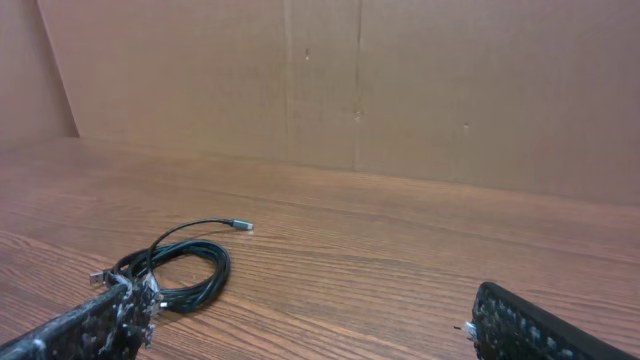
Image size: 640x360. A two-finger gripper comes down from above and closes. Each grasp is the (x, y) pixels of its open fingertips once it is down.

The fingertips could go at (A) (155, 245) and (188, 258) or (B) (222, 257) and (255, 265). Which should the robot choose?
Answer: A

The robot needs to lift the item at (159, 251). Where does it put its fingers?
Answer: [[183, 264], [211, 238]]

